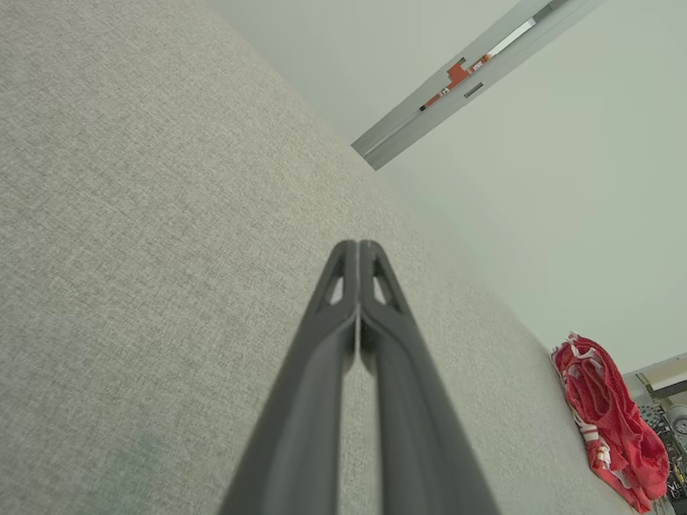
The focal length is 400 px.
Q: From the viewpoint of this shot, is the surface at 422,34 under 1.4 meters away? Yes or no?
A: yes
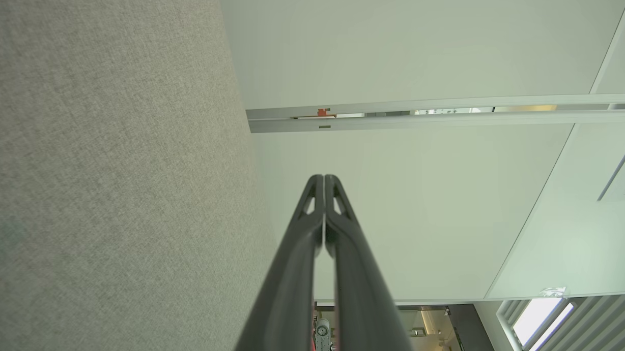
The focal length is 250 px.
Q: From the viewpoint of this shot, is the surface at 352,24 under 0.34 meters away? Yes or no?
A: no
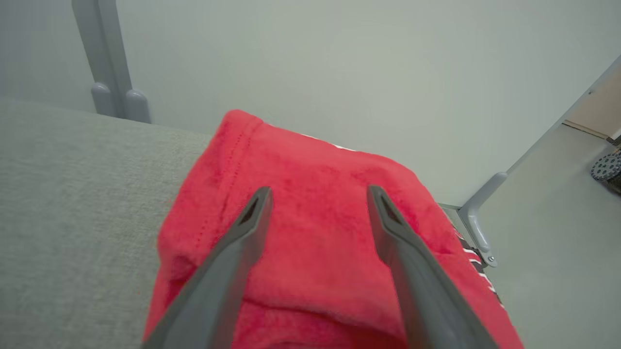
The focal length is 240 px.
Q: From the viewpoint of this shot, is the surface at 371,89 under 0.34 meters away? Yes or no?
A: no
